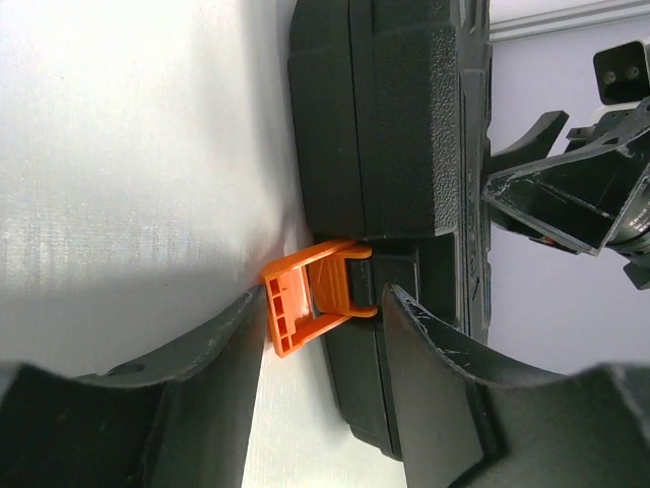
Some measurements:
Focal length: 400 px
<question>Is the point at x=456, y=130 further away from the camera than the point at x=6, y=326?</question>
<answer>Yes.</answer>
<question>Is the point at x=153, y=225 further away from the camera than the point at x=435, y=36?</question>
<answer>No.</answer>
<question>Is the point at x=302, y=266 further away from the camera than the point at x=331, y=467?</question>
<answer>No.</answer>
